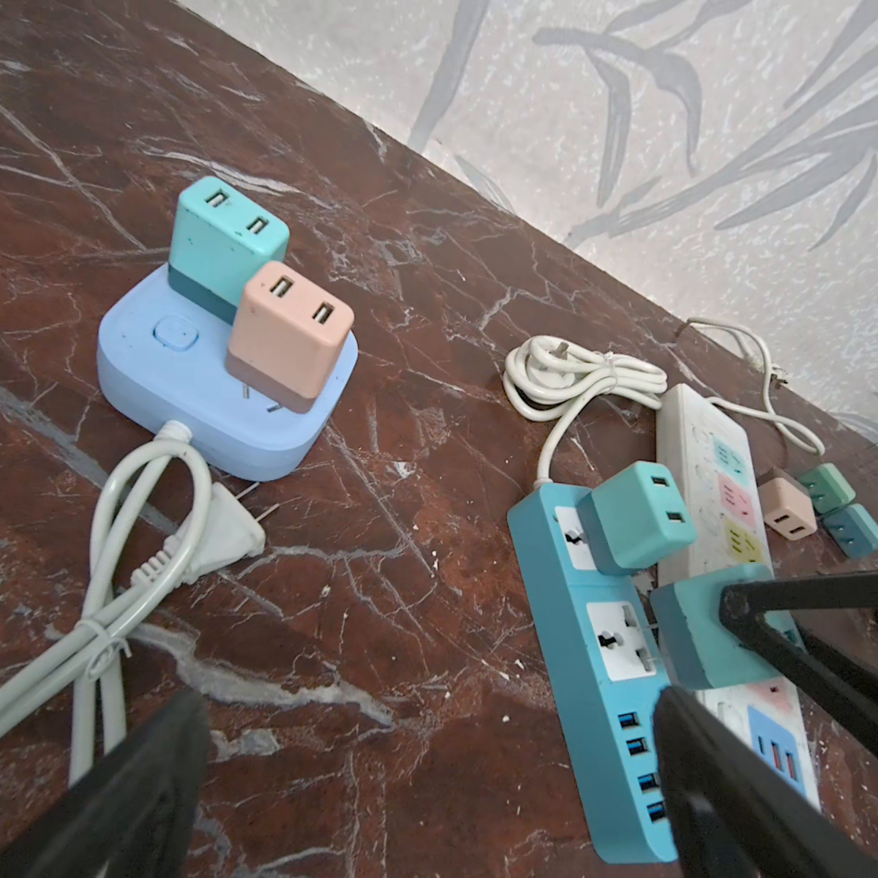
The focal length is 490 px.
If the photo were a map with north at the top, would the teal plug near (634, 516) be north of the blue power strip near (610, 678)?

yes

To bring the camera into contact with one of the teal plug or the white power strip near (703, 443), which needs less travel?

the teal plug

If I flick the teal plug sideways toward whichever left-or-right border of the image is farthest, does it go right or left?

left

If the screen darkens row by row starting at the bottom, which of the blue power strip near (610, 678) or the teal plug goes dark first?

the blue power strip

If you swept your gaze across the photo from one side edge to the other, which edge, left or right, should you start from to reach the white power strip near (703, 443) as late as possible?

left

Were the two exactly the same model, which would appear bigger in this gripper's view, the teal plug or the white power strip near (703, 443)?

the teal plug

